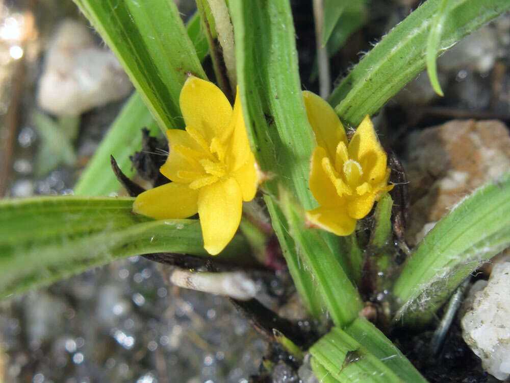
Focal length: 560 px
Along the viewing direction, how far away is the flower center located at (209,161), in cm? 7.3 cm
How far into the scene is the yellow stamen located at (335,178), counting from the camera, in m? 0.070 m
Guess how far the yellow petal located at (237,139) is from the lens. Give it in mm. 73 mm
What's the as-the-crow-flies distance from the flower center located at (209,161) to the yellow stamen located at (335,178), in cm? 1.6 cm
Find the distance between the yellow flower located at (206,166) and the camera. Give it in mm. 71 mm
